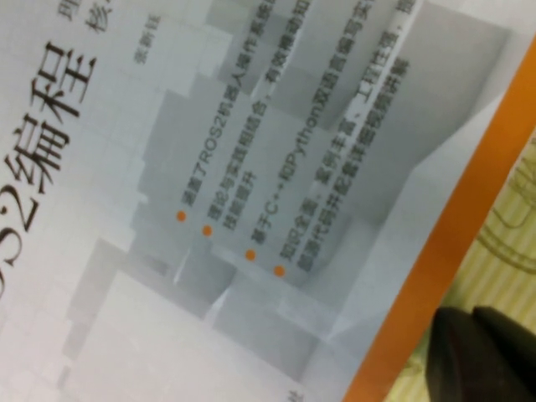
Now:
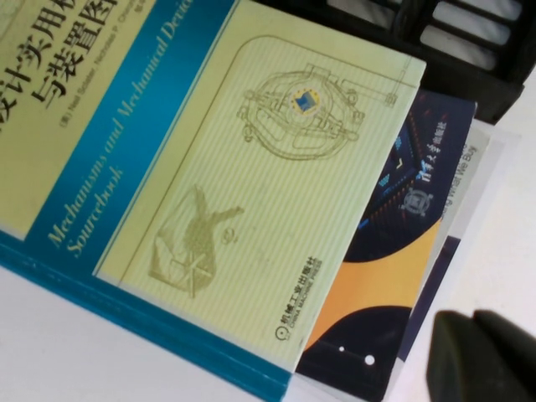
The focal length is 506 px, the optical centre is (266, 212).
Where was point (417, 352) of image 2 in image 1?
out of view
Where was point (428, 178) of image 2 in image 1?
out of view
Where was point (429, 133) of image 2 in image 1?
out of view
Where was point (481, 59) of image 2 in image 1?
out of view
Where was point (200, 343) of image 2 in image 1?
out of view
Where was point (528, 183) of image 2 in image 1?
out of view
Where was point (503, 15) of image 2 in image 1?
out of view
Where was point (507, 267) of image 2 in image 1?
out of view
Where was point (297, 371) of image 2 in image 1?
out of view
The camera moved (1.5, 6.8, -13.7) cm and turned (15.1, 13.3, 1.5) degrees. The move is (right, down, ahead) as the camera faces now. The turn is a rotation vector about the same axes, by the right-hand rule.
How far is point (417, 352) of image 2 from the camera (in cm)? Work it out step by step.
Match in image 1: out of view, so can't triangulate
Depth ≈ 30.8 cm
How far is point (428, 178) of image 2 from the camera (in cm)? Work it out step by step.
Match in image 1: out of view, so can't triangulate
Depth ≈ 27.7 cm
